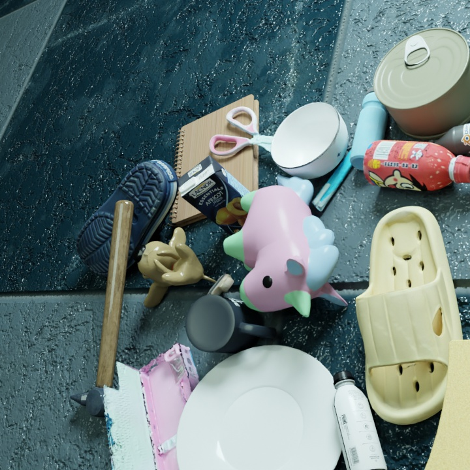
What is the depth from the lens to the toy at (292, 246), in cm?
78.1
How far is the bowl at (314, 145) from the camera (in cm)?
85.8
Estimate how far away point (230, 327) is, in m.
0.732
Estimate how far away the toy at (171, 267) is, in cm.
88.9
